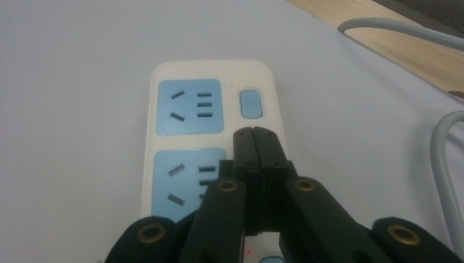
The physical width of the top blue button at x=250, y=104 comes out to 0.5in.
The top blue button at x=250, y=104 and the white power strip at x=211, y=136 are 1.1in apart.
The distance from the camera to the white power strip at x=211, y=136 is 4.8in.
